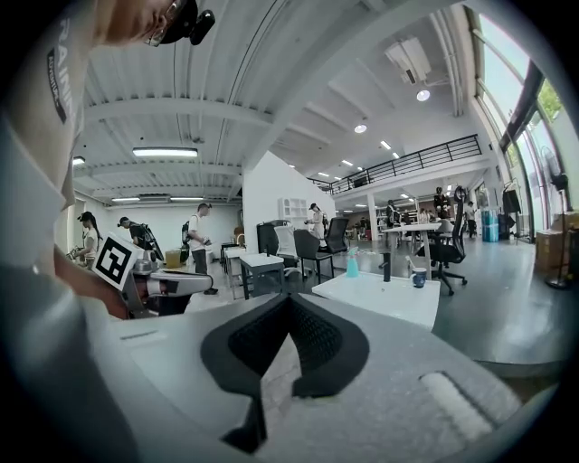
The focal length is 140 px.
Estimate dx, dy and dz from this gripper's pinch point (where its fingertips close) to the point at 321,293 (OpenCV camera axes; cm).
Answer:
(18.0, 30.5, 59.3)

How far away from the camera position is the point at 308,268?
2.425 metres

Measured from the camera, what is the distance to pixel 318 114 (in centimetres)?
494.0

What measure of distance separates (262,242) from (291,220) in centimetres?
161.3

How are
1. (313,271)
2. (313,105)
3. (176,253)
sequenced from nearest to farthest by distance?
1. (313,271)
2. (176,253)
3. (313,105)

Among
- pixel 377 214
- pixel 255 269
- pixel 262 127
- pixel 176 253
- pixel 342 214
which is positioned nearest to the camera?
pixel 255 269

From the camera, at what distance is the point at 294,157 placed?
7.999 meters

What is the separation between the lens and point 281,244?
2341 mm

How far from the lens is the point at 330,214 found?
5.279 meters

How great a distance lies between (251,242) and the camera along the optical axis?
9.555 feet

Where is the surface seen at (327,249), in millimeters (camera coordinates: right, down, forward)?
(603, 332, 2119)

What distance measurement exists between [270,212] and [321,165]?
568.9 centimetres

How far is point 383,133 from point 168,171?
326.05 inches

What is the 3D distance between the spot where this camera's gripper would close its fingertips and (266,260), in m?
1.589

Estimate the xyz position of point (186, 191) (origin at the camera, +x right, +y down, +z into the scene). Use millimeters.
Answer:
(-3584, -1290, 4002)

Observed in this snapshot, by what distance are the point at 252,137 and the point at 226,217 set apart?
12.124 feet

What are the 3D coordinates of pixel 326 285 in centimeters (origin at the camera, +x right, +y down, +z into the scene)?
(21.7, 34.4, 77.5)

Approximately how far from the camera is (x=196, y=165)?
105.72 inches

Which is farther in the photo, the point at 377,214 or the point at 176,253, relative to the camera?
the point at 377,214

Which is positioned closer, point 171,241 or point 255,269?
point 255,269

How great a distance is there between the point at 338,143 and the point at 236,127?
669.7 cm

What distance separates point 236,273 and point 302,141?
708.7cm

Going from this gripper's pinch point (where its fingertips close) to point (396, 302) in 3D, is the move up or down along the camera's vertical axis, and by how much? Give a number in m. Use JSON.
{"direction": "down", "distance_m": 0.272}

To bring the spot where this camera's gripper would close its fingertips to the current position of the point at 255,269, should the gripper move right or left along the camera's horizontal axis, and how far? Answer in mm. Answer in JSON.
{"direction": "left", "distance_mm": 362}

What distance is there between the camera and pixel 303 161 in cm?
801.6

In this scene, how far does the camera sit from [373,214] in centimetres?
543.5

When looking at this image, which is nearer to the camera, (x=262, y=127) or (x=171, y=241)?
(x=262, y=127)
